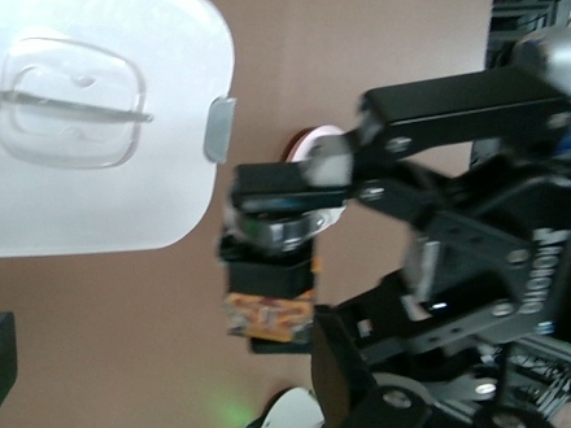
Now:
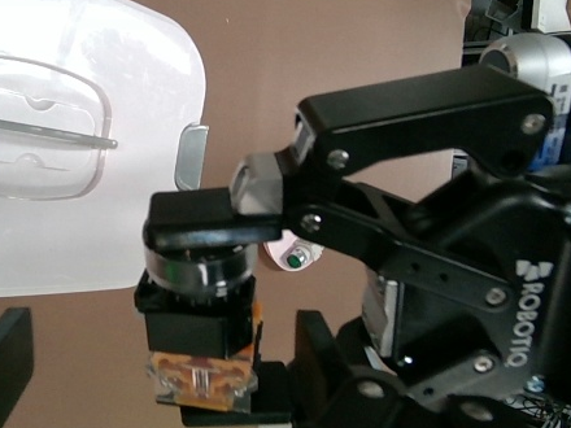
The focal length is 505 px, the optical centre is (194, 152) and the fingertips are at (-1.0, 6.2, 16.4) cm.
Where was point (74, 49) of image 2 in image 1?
[113, 29]
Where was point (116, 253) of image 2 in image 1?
[148, 217]
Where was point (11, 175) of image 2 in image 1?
[56, 147]
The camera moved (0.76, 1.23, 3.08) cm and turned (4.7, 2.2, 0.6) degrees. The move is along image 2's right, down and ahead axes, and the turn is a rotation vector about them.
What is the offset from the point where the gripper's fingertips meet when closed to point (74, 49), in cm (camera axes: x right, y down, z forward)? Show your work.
Match in image 1: (113, 29)
Lens distortion: small
Corrected for the turn = (113, 29) rotated by (-4.7, -2.2, -0.6) degrees = (93, 72)
Disparity in y = 72 - 49 = 23 px
Pixels from centre = 72 - 152 = -80 px
Depth = (focal length × move down - pixels from centre × move ahead) / disparity = (505 × 1.23 - (-80) × 3.08) / 23 = (621.15 - (-246.4)) / 23 = 867.55 / 23 = 37.7 cm
Right of the camera = (x - centre x) × depth / focal length = (74 - 194) × 37.7 / 505 = -9.0 cm
Down from the camera = (y - centre y) × depth / focal length = (49 - 152) × 37.7 / 505 = -7.7 cm
From the fingertips = (right, down, depth) - fingertips = (-9.0, -7.7, 37.7) - (-1.0, 6.2, 16.4) = (-8.0, -13.9, 21.3) cm
Between the fingers? no
